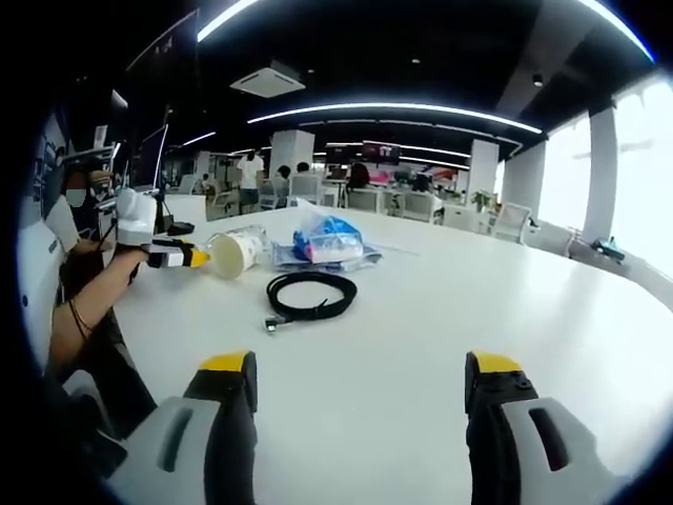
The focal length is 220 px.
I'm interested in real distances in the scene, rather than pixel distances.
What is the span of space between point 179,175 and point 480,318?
21.725ft

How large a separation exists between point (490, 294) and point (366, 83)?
438.9cm

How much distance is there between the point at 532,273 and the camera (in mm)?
513

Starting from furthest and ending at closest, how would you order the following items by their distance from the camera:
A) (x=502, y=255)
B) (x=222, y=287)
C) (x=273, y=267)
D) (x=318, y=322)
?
(x=502, y=255), (x=273, y=267), (x=222, y=287), (x=318, y=322)

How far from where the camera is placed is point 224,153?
492.6 cm

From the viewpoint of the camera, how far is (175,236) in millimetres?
529

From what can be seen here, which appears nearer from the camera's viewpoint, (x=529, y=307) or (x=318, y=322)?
(x=318, y=322)

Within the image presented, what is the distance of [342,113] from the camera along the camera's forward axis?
482.2cm

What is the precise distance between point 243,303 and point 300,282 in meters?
0.105

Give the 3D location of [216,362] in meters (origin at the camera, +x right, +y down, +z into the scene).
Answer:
(-0.065, 0.050, 0.081)

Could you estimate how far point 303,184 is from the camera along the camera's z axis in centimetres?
326.8

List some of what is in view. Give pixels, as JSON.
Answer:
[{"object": "cable", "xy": [309, 295]}]

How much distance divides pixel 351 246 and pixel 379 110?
549.9 centimetres

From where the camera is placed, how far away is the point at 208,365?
7.7 cm

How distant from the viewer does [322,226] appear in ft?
1.343

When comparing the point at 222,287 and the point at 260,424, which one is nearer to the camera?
the point at 260,424

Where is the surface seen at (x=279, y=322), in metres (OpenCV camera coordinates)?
(-0.086, 0.077, 0.239)

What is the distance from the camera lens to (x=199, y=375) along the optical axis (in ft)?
0.224
